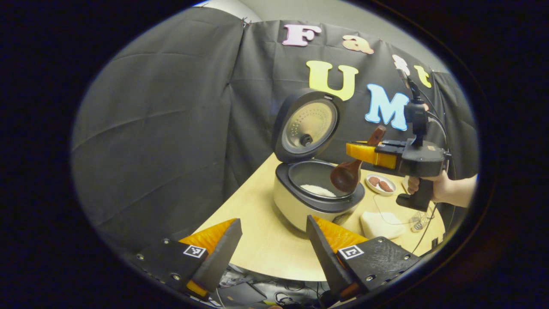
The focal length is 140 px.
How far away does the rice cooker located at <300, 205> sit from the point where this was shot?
Maybe 0.310m.

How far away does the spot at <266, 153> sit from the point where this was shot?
Maybe 0.977m.

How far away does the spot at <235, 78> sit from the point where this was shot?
Maybe 0.795m.

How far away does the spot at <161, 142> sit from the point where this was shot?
Maybe 0.506m.

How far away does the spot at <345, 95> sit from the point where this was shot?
Maybe 0.702m.

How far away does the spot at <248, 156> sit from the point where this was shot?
Maybe 1.012m.

